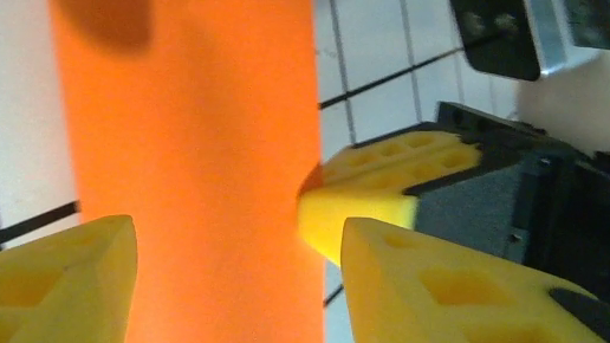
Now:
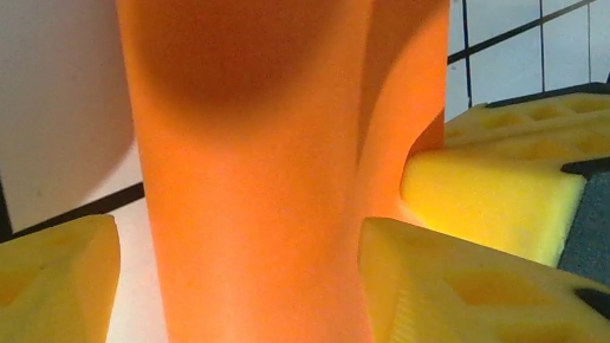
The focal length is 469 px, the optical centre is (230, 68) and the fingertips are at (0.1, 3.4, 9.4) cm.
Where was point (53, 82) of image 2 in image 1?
[28, 124]
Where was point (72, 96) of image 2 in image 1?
[40, 134]
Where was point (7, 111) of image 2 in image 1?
out of view
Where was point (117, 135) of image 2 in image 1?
[70, 161]
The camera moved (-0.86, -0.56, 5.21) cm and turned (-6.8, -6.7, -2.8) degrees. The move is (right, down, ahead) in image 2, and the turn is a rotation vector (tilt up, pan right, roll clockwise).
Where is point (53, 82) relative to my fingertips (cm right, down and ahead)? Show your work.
Match in image 1: (28, 124)
Lens distortion: small
Corrected for the turn = (28, 124) rotated by (6.8, 6.7, 2.8) degrees = (90, 59)
Parallax in x = 90 - 53 = 37 px
Pixels from centre = 90 - 230 = -140 px
Depth = (focal length · move right - pixels from centre · move ahead) / parallax = (469 · (-0.86) - (-140) · 5.21) / 37 = (-403.34 - (-729.4)) / 37 = 326.06 / 37 = 8.8 cm
Right of the camera = (x - centre x) · depth / focal length = (53 - 230) · 8.8 / 469 = -3.3 cm
Down from the camera = (y - centre y) · depth / focal length = (82 - 68) · 8.8 / 469 = 0.3 cm
From the fingertips = (right, down, depth) - fingertips = (-3.3, 0.3, 8.8) - (0.1, 3.4, 9.4) = (-3.4, -3.1, -0.6) cm
Would closing now pinch that exact spot? no
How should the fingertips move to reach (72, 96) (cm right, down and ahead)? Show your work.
Match in image 1: (40, 134)
Lens distortion: small
Corrected for the turn = (40, 134) rotated by (6.8, 6.7, 2.8) degrees = (101, 69)
Parallax in x = 101 - 72 = 29 px
Pixels from centre = 101 - 230 = -129 px
Depth = (focal length · move right - pixels from centre · move ahead) / parallax = (469 · (-0.86) - (-129) · 5.21) / 29 = (-403.34 - (-672.09)) / 29 = 268.75 / 29 = 9.3 cm
Right of the camera = (x - centre x) · depth / focal length = (72 - 230) · 9.3 / 469 = -3.1 cm
Down from the camera = (y - centre y) · depth / focal length = (96 - 68) · 9.3 / 469 = 0.6 cm
From the fingertips = (right, down, depth) - fingertips = (-3.1, 0.6, 9.3) - (0.1, 3.4, 9.4) = (-3.2, -2.8, -0.1) cm
Would closing now pinch that exact spot? no
